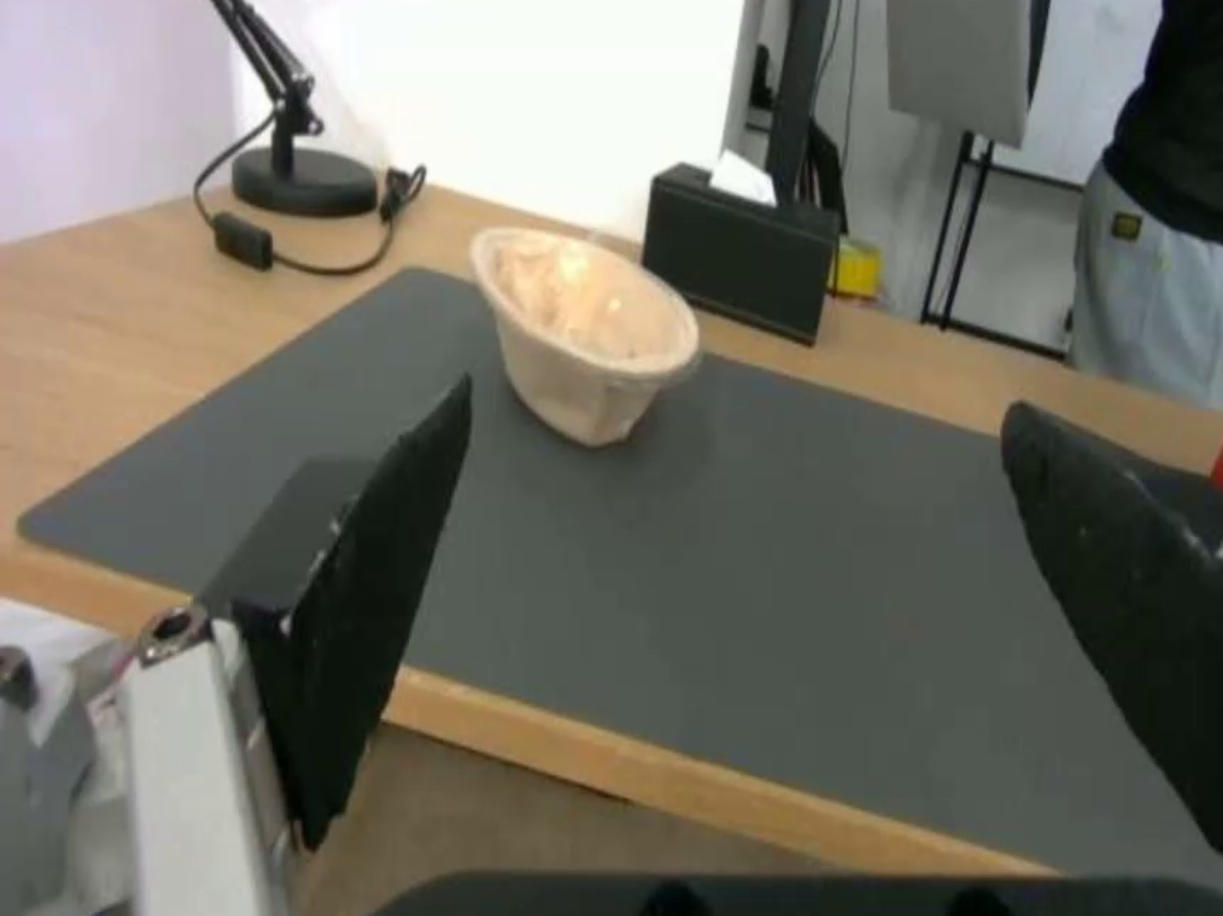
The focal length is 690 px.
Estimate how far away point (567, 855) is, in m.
1.156
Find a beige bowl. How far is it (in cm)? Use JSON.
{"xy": [594, 361], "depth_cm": 41.0}
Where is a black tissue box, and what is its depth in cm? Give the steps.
Position in the image: (746, 262)
Edge pixels: (647, 221), (827, 280)
Size in pixels = √((827 - 647)² + (280 - 221)²) = 189 px
Real size ≈ 19.4 cm
Depth = focal length × real size / size in pixels = 690 × 19.4 / 189 = 70.8 cm
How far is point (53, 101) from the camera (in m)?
0.842
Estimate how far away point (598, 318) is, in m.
0.550
